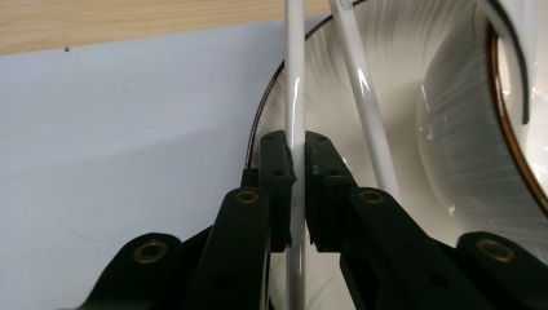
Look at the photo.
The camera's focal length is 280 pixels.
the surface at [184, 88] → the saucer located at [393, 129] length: 100 mm
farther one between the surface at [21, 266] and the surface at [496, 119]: the surface at [21, 266]
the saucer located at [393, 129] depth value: 131 mm
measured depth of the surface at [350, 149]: 127 mm
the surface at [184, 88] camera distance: 132 mm
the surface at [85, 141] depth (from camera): 121 mm
